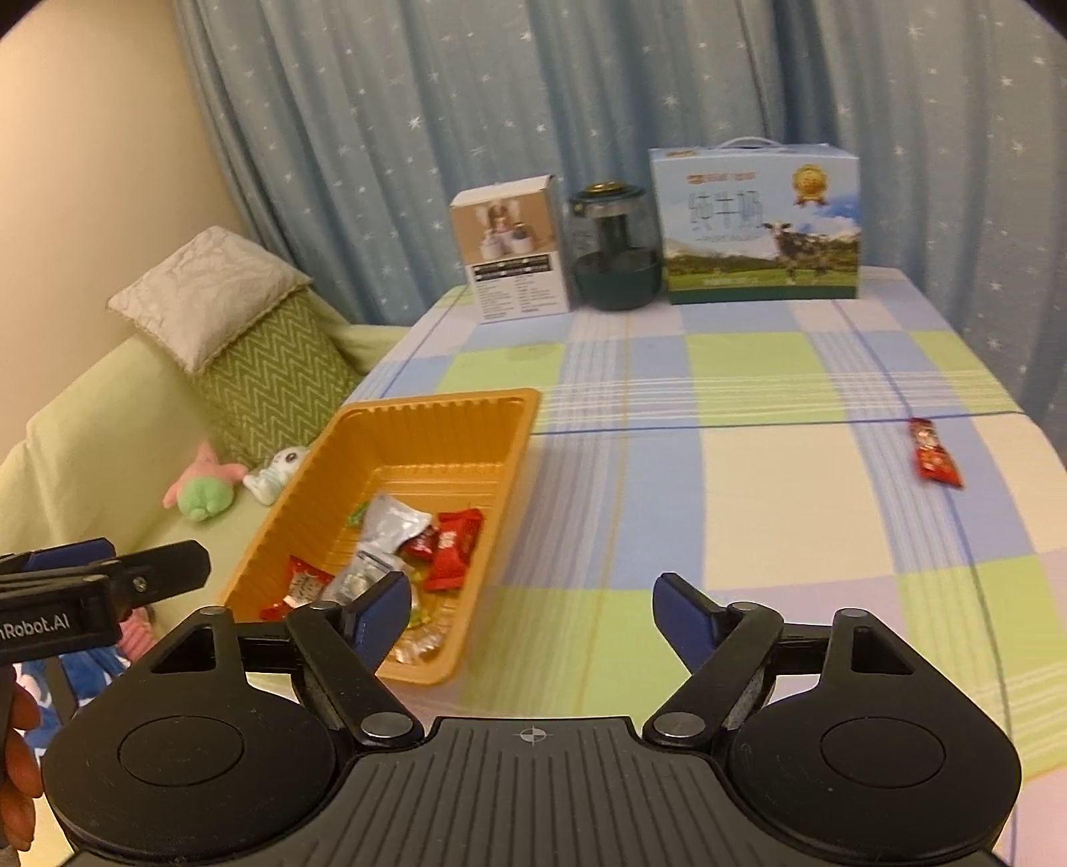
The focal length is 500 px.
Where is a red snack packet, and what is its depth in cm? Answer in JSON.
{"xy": [461, 528], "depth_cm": 37.5}
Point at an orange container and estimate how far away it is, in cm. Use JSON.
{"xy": [450, 453], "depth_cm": 47.6}
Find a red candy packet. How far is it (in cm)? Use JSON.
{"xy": [935, 465], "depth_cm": 31.7}
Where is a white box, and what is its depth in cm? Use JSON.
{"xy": [505, 227], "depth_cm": 61.2}
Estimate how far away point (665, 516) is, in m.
0.379
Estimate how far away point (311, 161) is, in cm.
114.9
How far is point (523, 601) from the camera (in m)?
0.351
